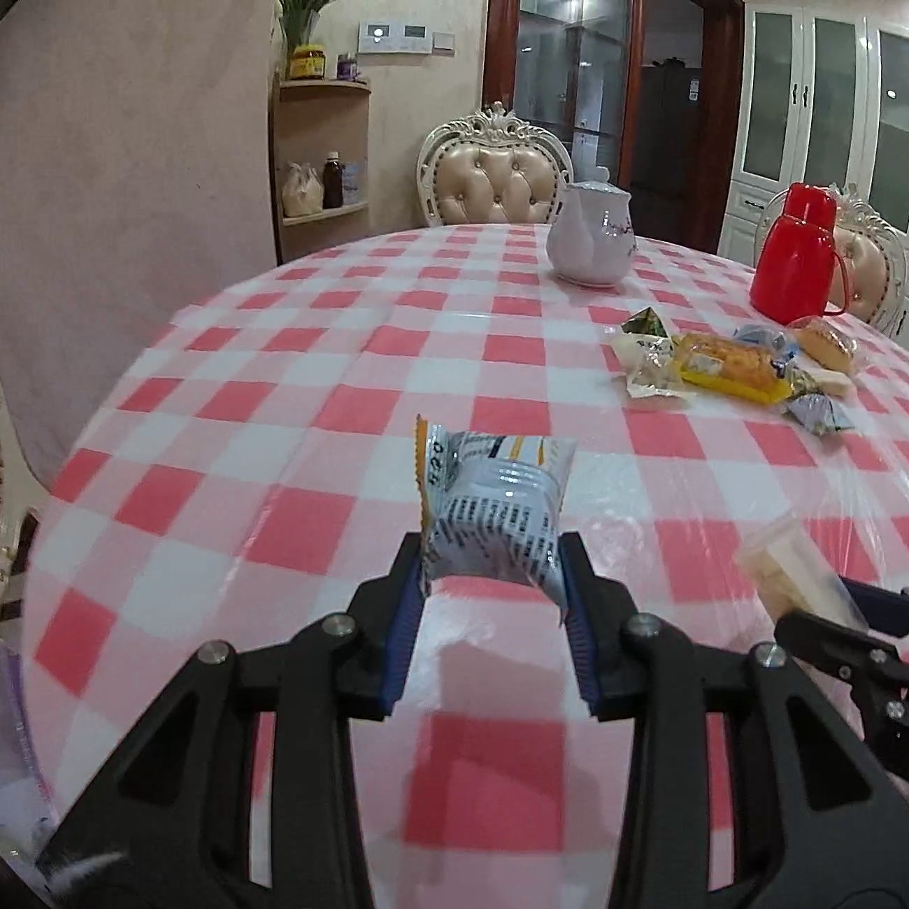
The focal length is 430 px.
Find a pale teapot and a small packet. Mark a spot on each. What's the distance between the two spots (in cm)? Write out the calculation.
Pale teapot: at (589, 247), depth ≈ 50.4 cm
Small packet: at (492, 494), depth ≈ 11.1 cm
Offset in the image plane ≈ 28.9 cm
Depth offset = 50.4 − 11.1 = 39.3 cm
Straight-line distance = √(offset in the image plane² + depth offset²) = √(28.9² + 39.3²) = 48.8 cm
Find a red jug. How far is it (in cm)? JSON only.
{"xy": [799, 256], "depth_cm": 48.8}
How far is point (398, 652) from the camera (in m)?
0.078
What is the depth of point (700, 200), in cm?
211.1
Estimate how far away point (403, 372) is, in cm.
34.6
